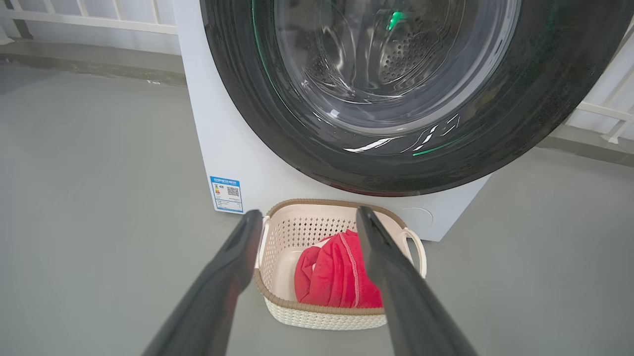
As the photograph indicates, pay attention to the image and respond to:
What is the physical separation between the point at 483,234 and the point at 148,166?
3.175ft

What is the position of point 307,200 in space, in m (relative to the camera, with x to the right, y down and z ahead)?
(-0.017, 0.057, 0.497)

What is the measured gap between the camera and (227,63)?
33.5cm

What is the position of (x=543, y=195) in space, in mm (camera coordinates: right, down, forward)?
(806, 77, 832)

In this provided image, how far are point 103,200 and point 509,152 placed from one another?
83.7cm

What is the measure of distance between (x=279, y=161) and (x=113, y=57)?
1.145m

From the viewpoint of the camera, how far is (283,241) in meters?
0.534

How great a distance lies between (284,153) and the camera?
41.7 cm

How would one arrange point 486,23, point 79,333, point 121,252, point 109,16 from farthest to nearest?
point 109,16
point 121,252
point 79,333
point 486,23

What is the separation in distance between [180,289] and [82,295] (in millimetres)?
174

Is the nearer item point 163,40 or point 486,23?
point 486,23

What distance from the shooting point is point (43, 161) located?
2.152ft

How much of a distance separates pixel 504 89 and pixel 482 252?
18.01 inches

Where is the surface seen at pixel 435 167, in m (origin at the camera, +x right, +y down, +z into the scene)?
(0.187, -0.010, 0.379)

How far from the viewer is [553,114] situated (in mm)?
276

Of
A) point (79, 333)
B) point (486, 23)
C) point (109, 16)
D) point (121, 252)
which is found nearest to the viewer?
point (486, 23)

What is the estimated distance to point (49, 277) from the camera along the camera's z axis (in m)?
0.438

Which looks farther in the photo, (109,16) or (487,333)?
(109,16)

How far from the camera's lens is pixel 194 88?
1.290 feet

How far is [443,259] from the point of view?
0.577m

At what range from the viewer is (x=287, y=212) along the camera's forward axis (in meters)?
0.497

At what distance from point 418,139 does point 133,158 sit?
782 mm

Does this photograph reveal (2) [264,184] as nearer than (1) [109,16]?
Yes
